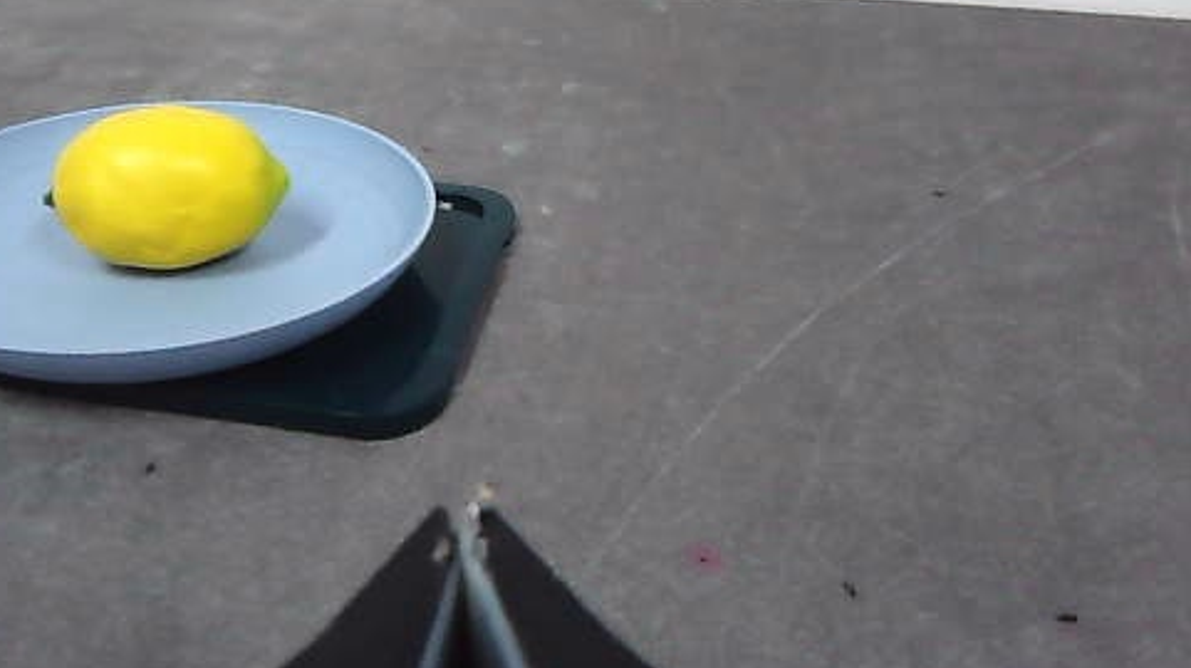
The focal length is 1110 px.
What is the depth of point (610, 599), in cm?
29.3
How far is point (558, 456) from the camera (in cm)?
34.1
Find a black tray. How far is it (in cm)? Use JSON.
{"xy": [375, 379], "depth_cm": 36.2}
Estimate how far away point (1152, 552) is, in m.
0.31
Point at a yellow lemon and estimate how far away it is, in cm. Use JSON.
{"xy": [159, 186], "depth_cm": 38.1}
